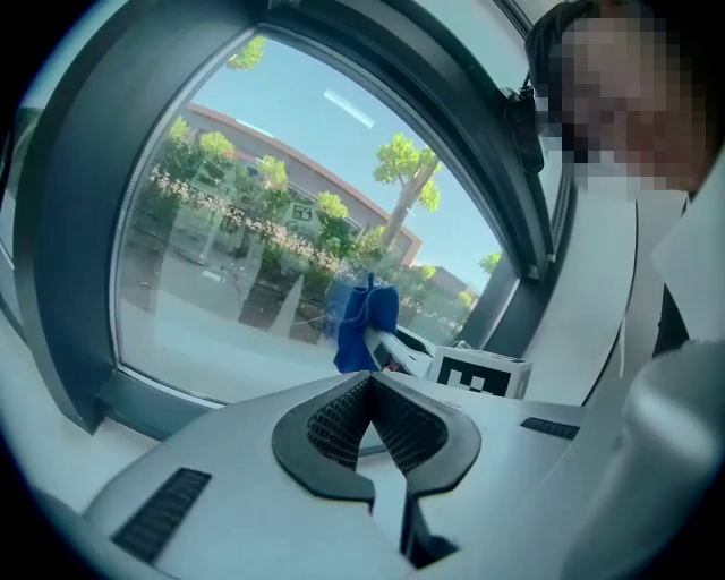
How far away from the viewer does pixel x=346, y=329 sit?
22.5 centimetres
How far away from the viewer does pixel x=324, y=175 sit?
22.0 centimetres
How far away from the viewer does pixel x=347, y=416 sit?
7.7 centimetres
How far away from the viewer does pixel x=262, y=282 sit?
26.1 centimetres
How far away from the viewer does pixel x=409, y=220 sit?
30.2 centimetres
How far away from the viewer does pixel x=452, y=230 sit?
34.2 centimetres
